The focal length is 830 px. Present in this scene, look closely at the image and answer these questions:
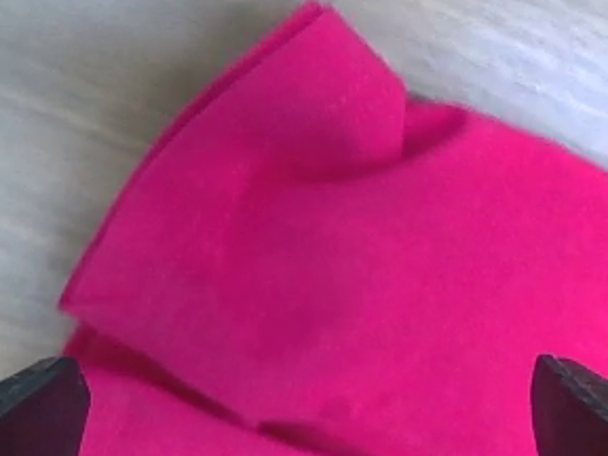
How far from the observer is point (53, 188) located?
8.12 inches

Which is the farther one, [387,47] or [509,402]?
[509,402]

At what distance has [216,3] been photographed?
0.658 ft

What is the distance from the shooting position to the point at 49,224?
20.8 cm

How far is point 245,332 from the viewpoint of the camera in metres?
0.20

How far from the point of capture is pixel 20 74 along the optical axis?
7.83 inches

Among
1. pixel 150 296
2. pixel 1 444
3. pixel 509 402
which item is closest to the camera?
pixel 1 444

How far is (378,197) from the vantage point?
8.03 inches

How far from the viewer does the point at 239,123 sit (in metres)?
0.19

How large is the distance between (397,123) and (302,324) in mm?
54

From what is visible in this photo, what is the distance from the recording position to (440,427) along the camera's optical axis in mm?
228

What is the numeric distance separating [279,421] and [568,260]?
0.290 ft

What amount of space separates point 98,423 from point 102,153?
67 millimetres

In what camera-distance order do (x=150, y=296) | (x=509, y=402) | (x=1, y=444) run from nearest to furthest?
(x=1, y=444) < (x=150, y=296) < (x=509, y=402)

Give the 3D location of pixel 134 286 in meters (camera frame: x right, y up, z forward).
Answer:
(-0.041, -0.014, 0.200)

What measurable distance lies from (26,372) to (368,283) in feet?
0.32

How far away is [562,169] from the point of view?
0.694 ft

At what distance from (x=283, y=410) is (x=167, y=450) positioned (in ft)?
0.10

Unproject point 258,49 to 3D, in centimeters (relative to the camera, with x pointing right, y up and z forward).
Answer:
(-1.0, 3.9, 18.7)

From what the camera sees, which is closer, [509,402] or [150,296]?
[150,296]

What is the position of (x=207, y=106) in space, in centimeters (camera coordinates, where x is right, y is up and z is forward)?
(-2.2, 2.8, 19.8)

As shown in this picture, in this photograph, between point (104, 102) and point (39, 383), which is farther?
point (104, 102)
